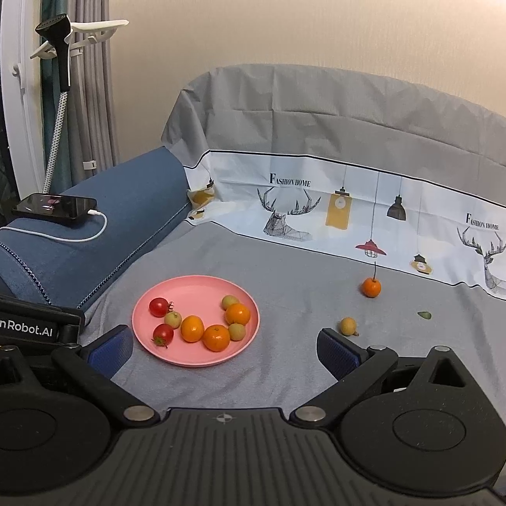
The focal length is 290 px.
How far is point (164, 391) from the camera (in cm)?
35.2
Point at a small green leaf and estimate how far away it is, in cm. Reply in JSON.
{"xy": [424, 314], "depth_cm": 46.3}
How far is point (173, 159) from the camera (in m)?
0.755
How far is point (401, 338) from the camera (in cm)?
42.1
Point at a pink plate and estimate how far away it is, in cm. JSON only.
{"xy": [188, 288], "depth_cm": 51.6}
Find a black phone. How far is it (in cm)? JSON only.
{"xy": [55, 206], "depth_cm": 43.6}
